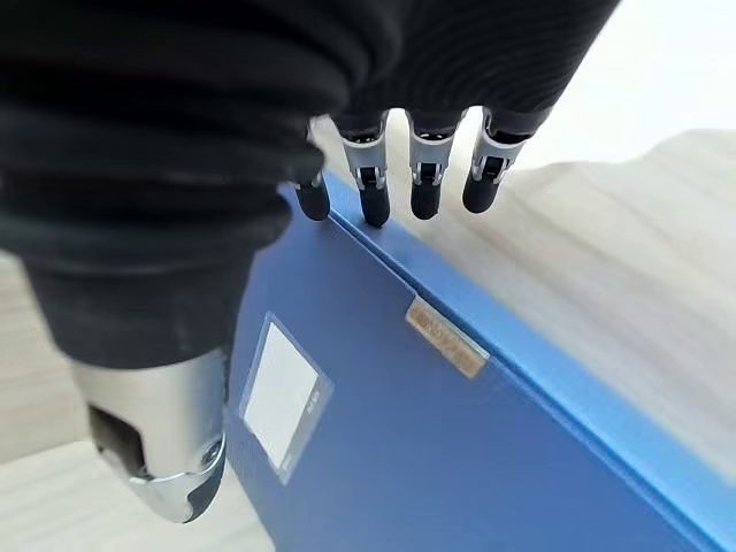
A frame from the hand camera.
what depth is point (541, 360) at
4.4 in or so.

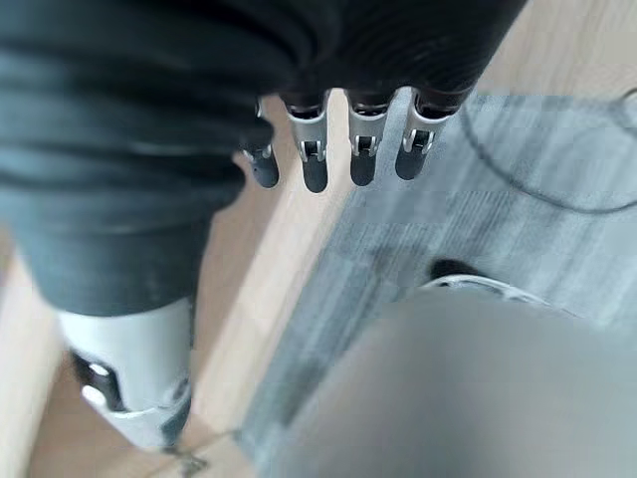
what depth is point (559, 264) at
20.8 in or so.

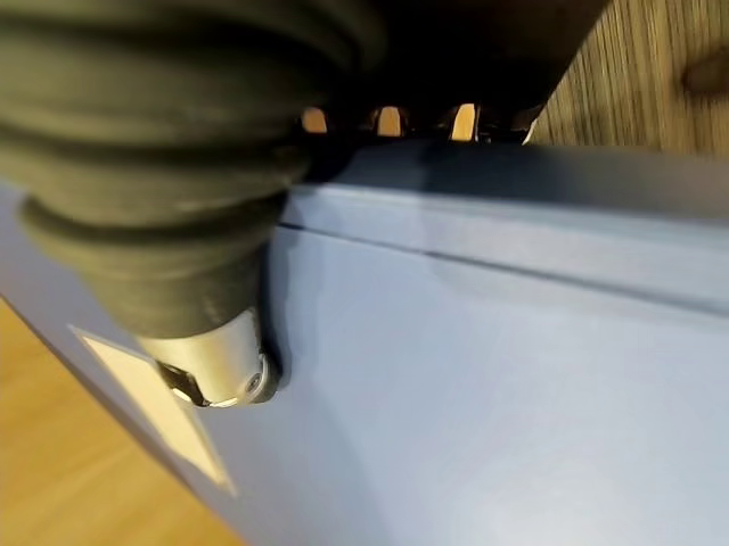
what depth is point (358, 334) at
3.7 in or so.

